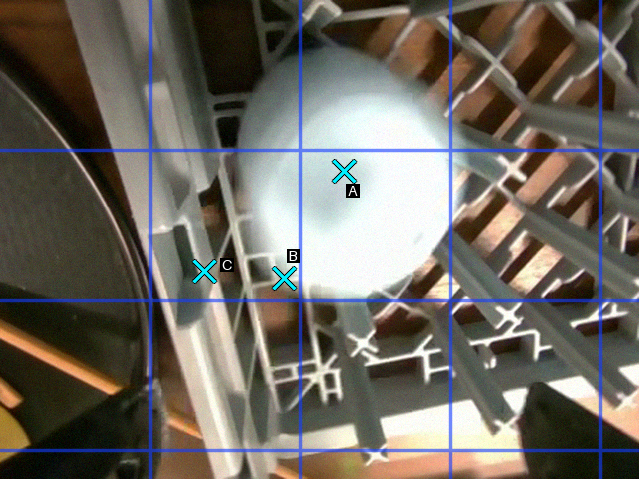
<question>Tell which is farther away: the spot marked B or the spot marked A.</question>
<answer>The spot marked B</answer>
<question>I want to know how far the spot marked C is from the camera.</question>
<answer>15.9 cm</answer>
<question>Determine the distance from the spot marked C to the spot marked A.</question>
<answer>6.7 cm</answer>
